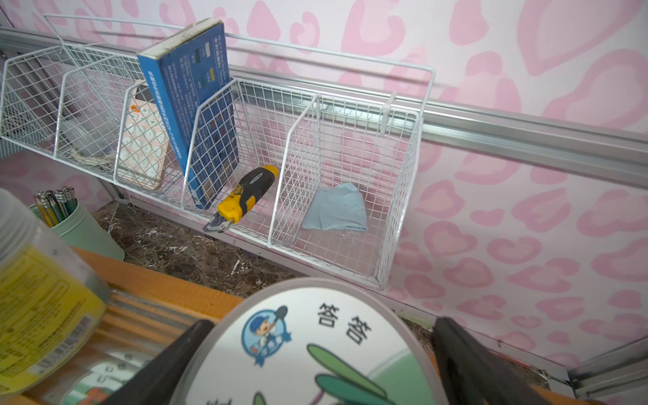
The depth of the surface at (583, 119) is 8.8 inches.
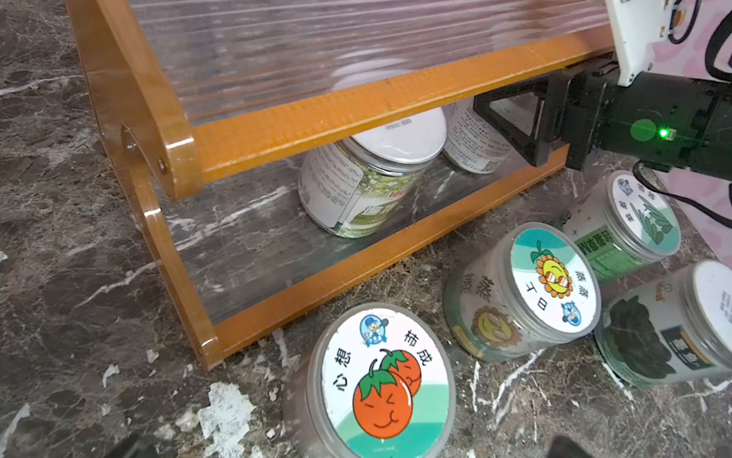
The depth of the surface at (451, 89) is 8.9 inches.
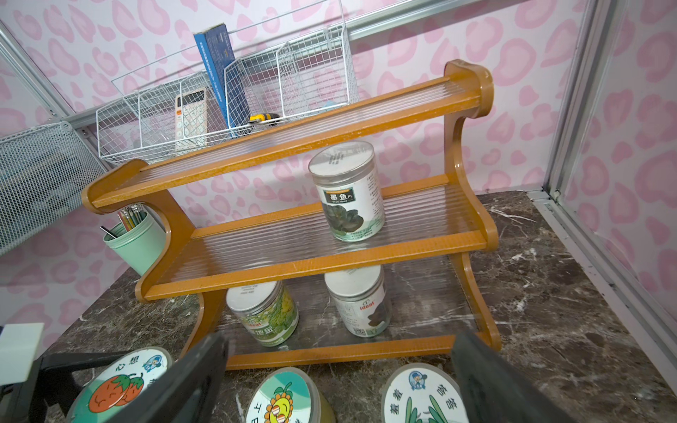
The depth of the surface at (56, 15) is 21.1 inches.
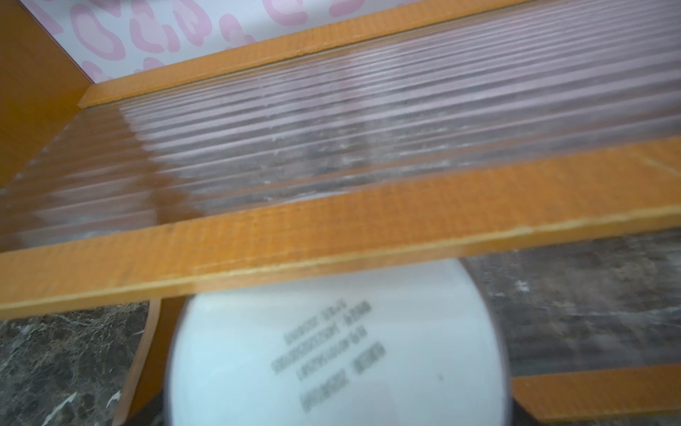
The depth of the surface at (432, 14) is 5.1 inches.
